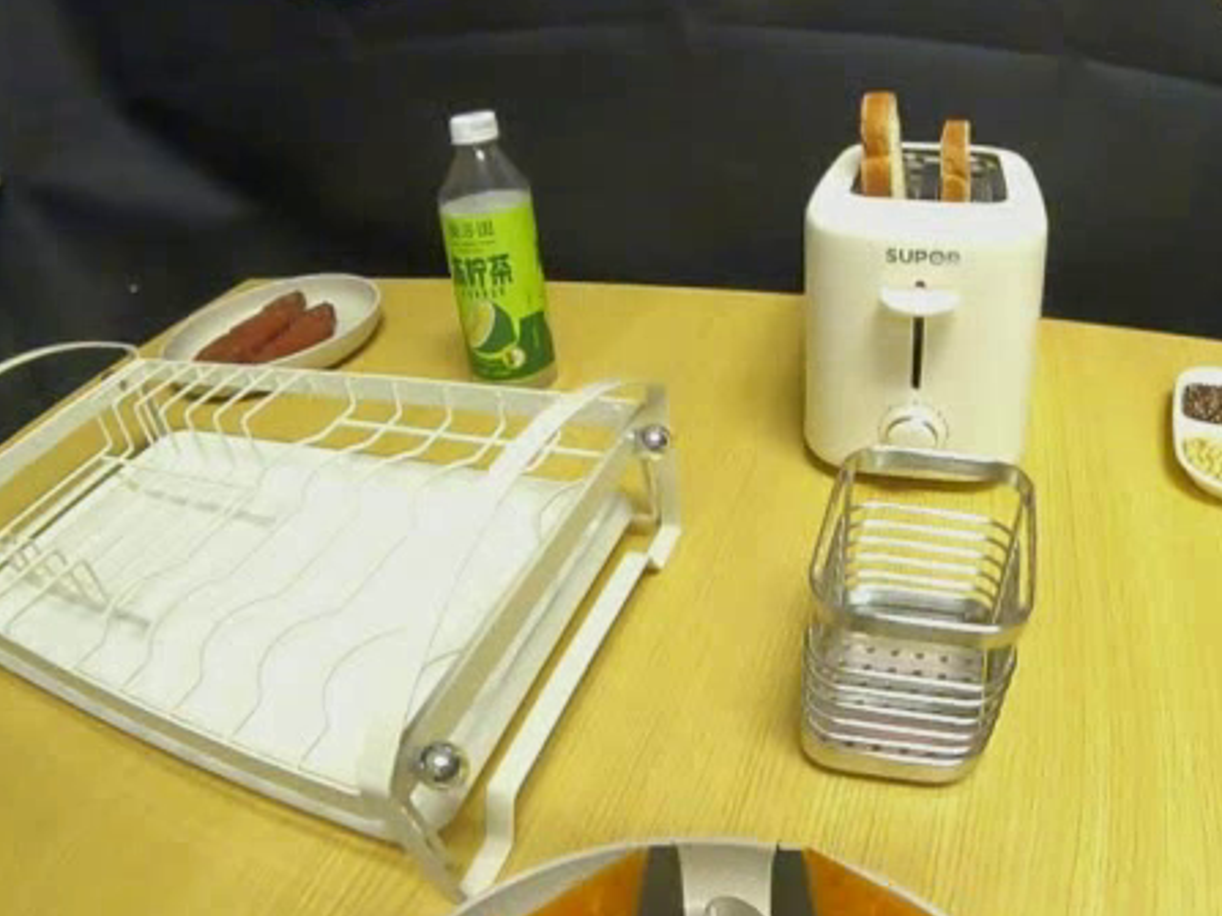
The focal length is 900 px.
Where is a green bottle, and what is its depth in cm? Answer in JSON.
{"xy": [487, 192], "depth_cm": 50.5}
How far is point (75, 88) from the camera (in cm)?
71.4
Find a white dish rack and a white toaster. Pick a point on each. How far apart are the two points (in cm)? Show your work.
White dish rack: at (269, 556), depth: about 43.7 cm
White toaster: at (914, 261), depth: about 40.4 cm
Gap in the image plane: about 37.4 cm
Depth gap = 43.7 - 40.4 = 3.3 cm
Straight-line distance = sqrt(gap in the image plane^2 + depth gap^2) = sqrt(37.4^2 + 3.3^2) = 37.5 cm
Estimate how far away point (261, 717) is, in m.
0.34
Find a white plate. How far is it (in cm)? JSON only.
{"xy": [332, 288], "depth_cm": 74.1}
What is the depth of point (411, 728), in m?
0.25
